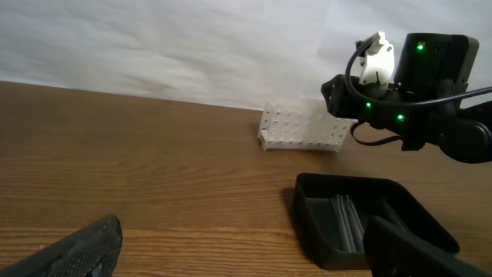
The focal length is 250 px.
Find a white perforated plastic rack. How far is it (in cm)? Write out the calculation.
Location: (300, 126)
Edges: (306, 149), (307, 99)
Size in the image = √((307 − 306)² + (149 − 99)²) = 50 px
Real size ≈ 10.1 cm
Distance from the camera = focal length × real size ÷ size in the image = 250 × 10.1 ÷ 50 = 50.5 cm
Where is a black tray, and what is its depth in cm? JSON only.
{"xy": [317, 185], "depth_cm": 37.9}
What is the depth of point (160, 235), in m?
0.294
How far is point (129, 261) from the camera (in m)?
0.260
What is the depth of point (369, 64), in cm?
35.7
